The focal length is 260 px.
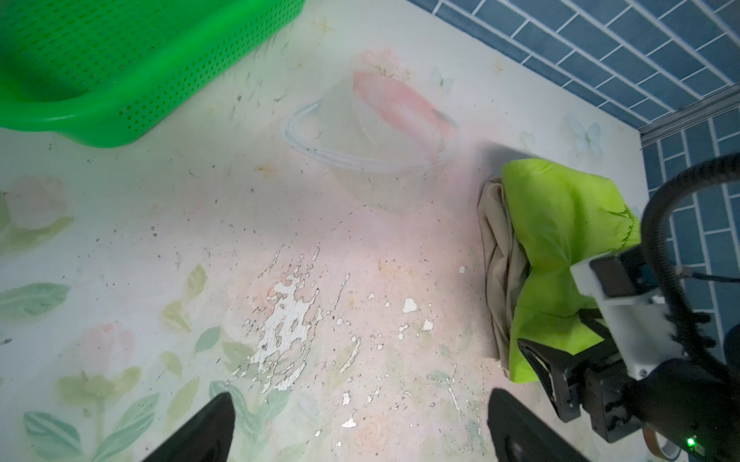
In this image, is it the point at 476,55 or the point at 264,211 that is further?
the point at 476,55

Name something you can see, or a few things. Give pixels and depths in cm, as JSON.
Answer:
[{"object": "beige shorts", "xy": [500, 256], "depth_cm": 38.5}]

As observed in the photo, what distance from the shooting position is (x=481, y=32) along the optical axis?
48.5cm

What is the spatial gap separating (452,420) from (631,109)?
0.82 m

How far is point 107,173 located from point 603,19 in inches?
30.04

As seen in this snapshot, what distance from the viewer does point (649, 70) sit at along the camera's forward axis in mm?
550

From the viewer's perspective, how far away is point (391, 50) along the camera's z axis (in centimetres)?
39.3

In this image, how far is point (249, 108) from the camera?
299 mm

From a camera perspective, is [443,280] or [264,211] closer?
[264,211]

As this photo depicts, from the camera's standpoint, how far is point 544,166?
0.36 metres

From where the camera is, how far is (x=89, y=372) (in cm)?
21.7

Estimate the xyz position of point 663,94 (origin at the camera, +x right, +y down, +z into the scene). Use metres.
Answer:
(0.706, -0.341, 0.607)

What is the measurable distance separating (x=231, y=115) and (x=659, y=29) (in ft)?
2.44

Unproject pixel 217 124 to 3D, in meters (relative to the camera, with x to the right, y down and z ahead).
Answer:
(-0.157, -0.128, 0.284)

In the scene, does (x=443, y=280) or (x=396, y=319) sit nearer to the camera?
(x=396, y=319)

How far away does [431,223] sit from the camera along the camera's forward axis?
36.9 cm

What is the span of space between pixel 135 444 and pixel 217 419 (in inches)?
9.04

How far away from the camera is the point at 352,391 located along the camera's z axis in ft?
0.96
